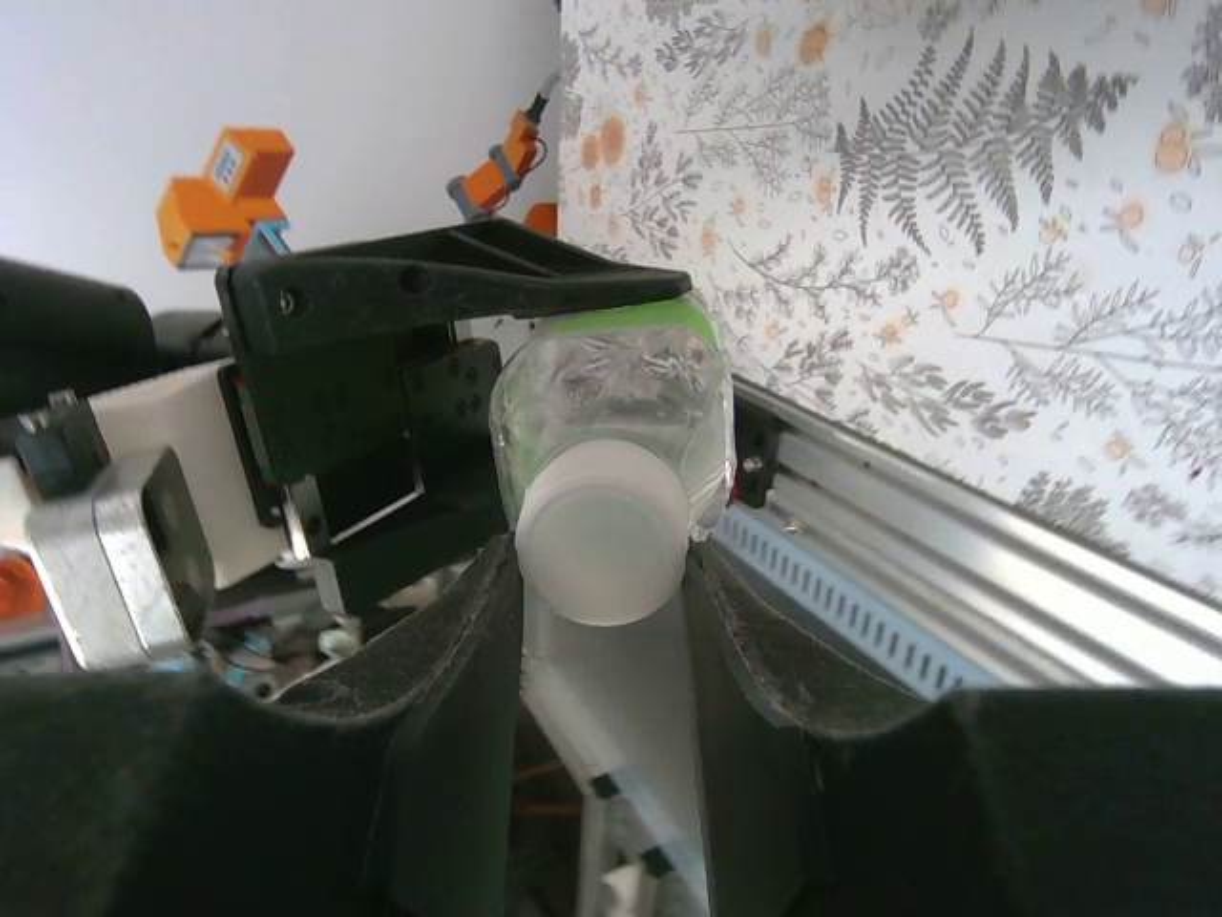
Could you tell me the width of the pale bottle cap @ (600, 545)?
3.2 centimetres
